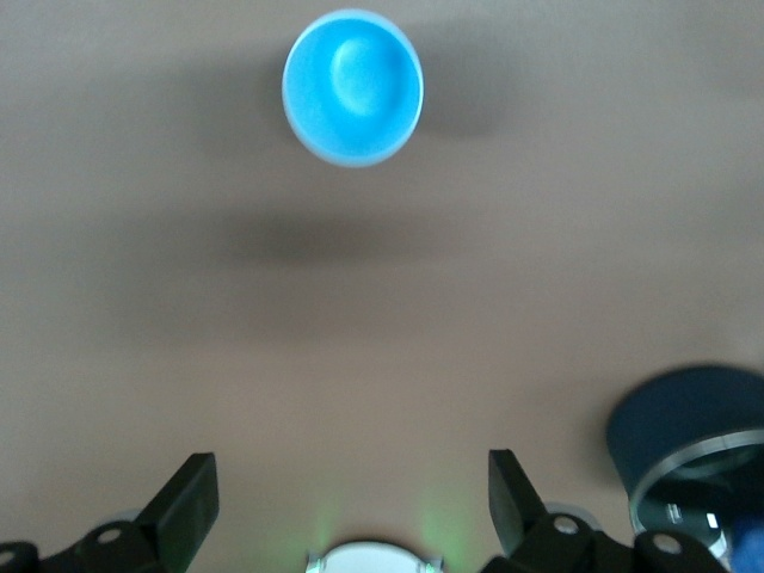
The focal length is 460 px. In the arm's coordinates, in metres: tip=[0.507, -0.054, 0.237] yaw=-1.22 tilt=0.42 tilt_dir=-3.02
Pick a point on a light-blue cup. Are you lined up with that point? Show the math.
Light-blue cup: at (353, 82)
Going straight down, the gripper lands at: (398, 213)
Gap right in the picture ≈ -0.031 m
Gap up in the picture ≈ 0.096 m
Picture right, in the arm's axes = (cos(yaw), sin(yaw)) = (cos(-1.22), sin(-1.22)) = (0.344, -0.939)
Picture up, in the arm's axes = (-sin(yaw), cos(yaw)) = (0.939, 0.344)
Move = gap right × picture right + gap up × picture up = -0.031 × (0.344, -0.939) + 0.096 × (0.939, 0.344) = (0.079, 0.062) m
Target = tip + move = (0.507, -0.054) + (0.079, 0.062) = (0.586, 0.008) m
Distance to move = √(0.079² + 0.062²) = 0.100 m
Lined up (within 0.02 m)? 0.100 ≥ 0.02, so no
